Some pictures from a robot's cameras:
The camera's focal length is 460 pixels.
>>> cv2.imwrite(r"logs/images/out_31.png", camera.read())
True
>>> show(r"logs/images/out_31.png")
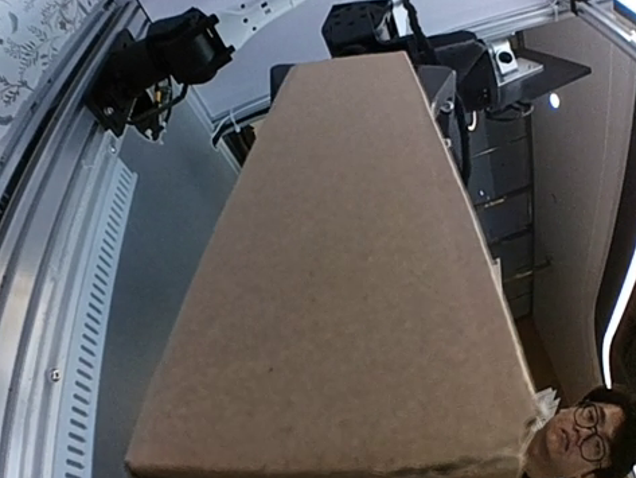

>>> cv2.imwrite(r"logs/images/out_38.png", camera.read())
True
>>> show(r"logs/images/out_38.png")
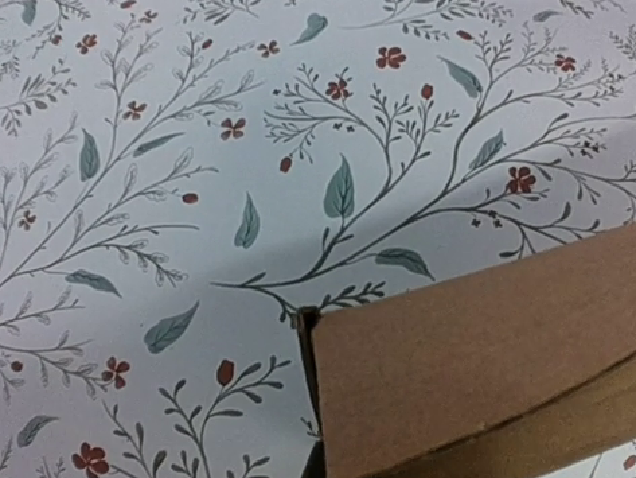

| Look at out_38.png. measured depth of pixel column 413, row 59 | 0.233 meters. |
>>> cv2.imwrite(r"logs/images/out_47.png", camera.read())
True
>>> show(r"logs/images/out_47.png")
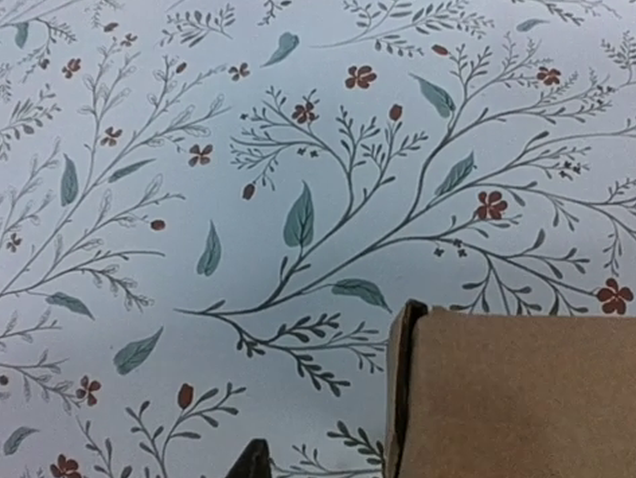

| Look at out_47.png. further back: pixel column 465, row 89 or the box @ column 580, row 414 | Pixel column 465, row 89. |
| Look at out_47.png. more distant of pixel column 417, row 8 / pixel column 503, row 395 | Pixel column 417, row 8. |
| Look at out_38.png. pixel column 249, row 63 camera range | 0.240 meters. |
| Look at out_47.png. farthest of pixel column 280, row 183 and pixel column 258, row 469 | Pixel column 280, row 183. |
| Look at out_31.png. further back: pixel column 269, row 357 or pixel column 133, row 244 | Pixel column 133, row 244. |
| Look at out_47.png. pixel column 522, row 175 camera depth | 0.203 meters. |
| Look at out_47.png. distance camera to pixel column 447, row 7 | 0.240 meters. |
